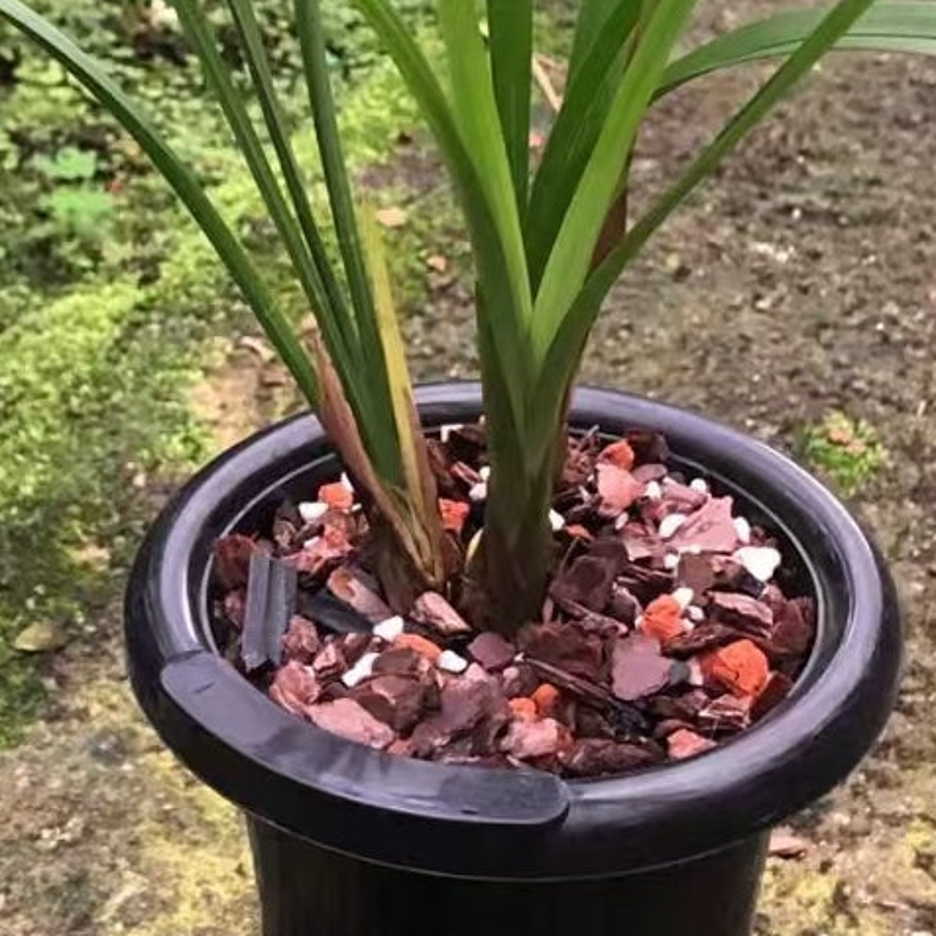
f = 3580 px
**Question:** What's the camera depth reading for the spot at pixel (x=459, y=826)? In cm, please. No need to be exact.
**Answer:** Approx. 81 centimetres

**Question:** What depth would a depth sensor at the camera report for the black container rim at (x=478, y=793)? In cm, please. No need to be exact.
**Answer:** Approx. 82 centimetres

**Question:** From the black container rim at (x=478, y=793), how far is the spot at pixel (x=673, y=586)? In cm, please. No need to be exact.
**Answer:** Approx. 11 centimetres

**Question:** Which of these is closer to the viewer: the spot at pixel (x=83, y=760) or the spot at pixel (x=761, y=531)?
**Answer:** The spot at pixel (x=761, y=531)

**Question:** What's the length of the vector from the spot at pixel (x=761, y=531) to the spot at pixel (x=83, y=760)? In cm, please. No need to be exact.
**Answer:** Approx. 34 centimetres

